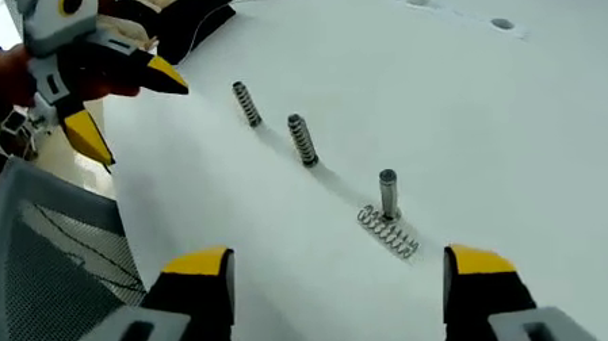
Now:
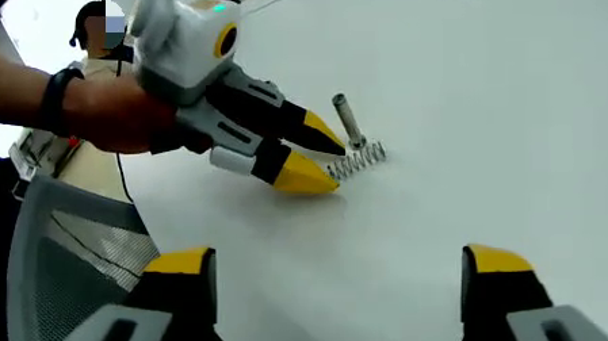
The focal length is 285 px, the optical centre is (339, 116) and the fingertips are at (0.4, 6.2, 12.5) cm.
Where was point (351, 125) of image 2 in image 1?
[390, 201]
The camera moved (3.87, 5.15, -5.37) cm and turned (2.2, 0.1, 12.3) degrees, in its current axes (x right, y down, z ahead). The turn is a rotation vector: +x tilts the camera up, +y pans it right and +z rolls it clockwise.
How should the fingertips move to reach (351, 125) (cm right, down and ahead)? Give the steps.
Same point in image 1: (390, 201)
Lens distortion: small
With the camera's turn undone = (390, 201) rotated by (-2.2, -0.1, -12.3) degrees = (408, 200)
Disparity in y = 200 − 125 = 75 px
Pixels from centre = 200 − 116 = 84 px
Depth = (focal length × move down − pixels from centre × move ahead) / disparity = (285 × 5.15 − 84 × (-5.37)) / 75 = (1467.75 − (-451.08)) / 75 = 1918.83 / 75 = 25.6 cm
Right of the camera = (x − centre x) × depth / focal length = (351 − 339) × 25.6 / 285 = 1.1 cm
Down from the camera = (y − centre y) × depth / focal length = (125 − 116) × 25.6 / 285 = 0.8 cm
Offset = (right, down, depth) − fingertips = (1.1, 0.8, 25.6) − (0.4, 6.2, 12.5) = (0.7, -5.4, 13.1) cm
Would the fingertips close on that exact spot? no
